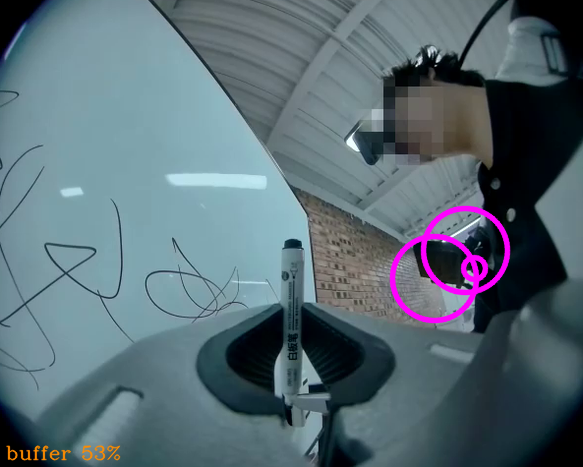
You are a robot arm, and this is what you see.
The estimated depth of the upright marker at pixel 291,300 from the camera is 100mm.
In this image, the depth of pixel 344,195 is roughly 1978mm.
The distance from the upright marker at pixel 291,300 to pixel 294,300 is 2mm.
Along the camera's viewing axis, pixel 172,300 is 110mm out.
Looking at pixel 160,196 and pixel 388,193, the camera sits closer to pixel 160,196.
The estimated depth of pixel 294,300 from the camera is 100mm.
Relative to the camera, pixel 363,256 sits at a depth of 1580mm.
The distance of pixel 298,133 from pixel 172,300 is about 1622mm.
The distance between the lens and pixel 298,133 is 1321mm.
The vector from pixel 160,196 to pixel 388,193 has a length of 2246mm.
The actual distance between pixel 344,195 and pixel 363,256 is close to 894mm.
